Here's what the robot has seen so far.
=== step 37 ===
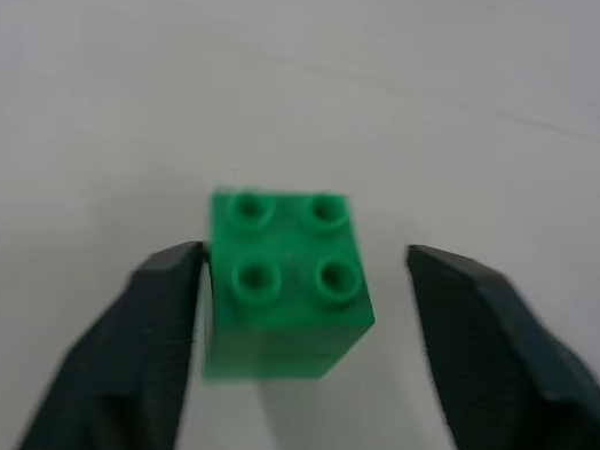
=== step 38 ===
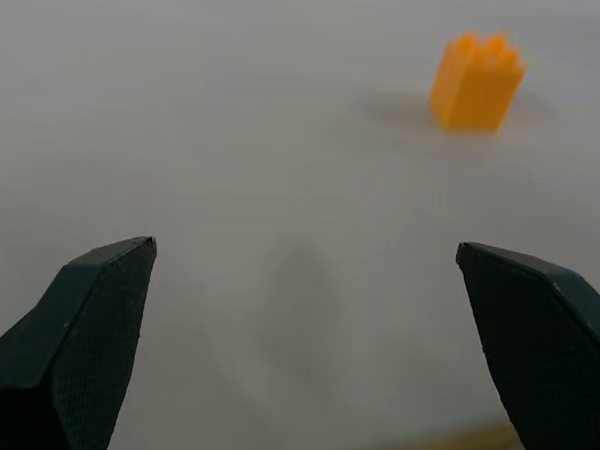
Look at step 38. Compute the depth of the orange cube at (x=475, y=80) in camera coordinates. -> 222 mm
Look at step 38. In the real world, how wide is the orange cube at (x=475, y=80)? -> 42 mm
